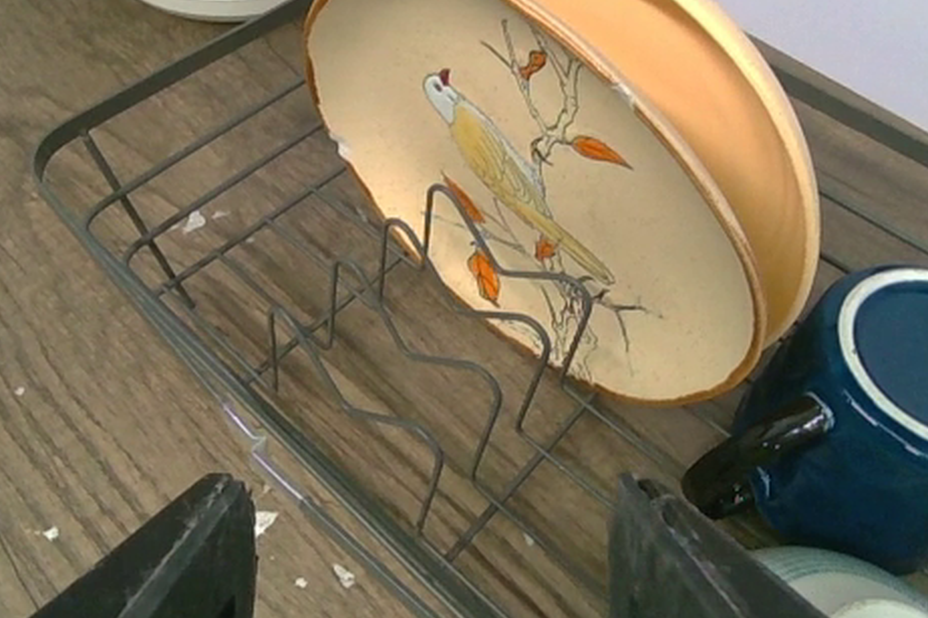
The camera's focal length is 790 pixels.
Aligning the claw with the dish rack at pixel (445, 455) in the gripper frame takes 0.01 m to the right and 0.15 m down.
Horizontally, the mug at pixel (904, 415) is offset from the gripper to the right.
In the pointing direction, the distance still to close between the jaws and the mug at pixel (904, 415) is 0.13 m.
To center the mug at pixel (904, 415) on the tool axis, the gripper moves 0.15 m to the right and 0.08 m down.
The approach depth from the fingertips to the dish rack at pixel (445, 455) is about 0.19 m.
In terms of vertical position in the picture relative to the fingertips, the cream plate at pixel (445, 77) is further up.
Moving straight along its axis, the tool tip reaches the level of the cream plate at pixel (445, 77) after 0.21 m.
